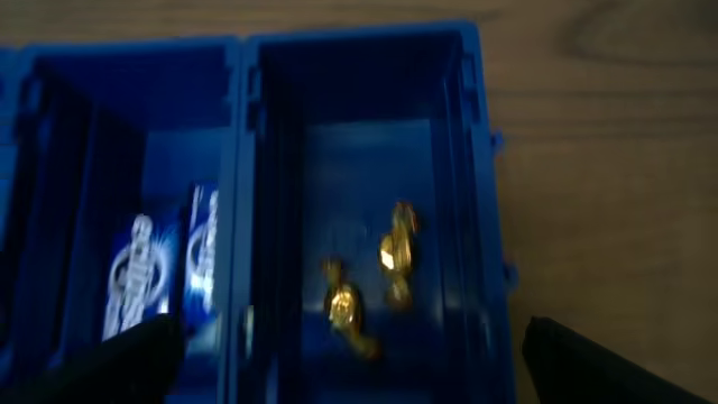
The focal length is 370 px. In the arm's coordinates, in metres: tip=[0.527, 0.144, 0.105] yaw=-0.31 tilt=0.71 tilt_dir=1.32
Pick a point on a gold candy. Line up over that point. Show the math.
Gold candy: pixel (342, 302)
Where the gripper would land: (368, 302)
Error right in the image: about -0.014 m
Error up in the image: about 0.000 m
Image right, in the arm's axes = (cos(yaw), sin(yaw)) = (cos(-0.31), sin(-0.31)) = (0.952, -0.305)
Image up, in the arm's axes = (-sin(yaw), cos(yaw)) = (0.305, 0.952)
Move = error right * image right + error up * image up = -0.014 * (0.952, -0.305) + 0.000 * (0.305, 0.952) = (-0.013, 0.004) m
Target = tip + move = (0.527, 0.144) + (-0.013, 0.004) = (0.514, 0.148) m
Length of the move = sqrt((-0.013)^2 + 0.004^2) = 0.014 m
Lined up to begin with (within 0.02 m)? 0.014 < 0.02, so yes
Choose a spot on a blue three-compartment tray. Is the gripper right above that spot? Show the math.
Blue three-compartment tray: pixel (328, 119)
Where the gripper would land: (368, 302)
Error right in the image: about -0.027 m
Error up in the image: about 0.106 m
Image right, in the arm's axes = (cos(yaw), sin(yaw)) = (cos(-0.31), sin(-0.31)) = (0.952, -0.305)
Image up, in the arm's axes = (-sin(yaw), cos(yaw)) = (0.305, 0.952)
Move = error right * image right + error up * image up = -0.027 * (0.952, -0.305) + 0.106 * (0.305, 0.952) = (0.007, 0.109) m
Target = tip + move = (0.527, 0.144) + (0.007, 0.109) = (0.534, 0.253) m
Length of the move = sqrt(0.007^2 + 0.109^2) = 0.109 m
Lined up (within 0.02 m)? 0.109 >= 0.02, so no
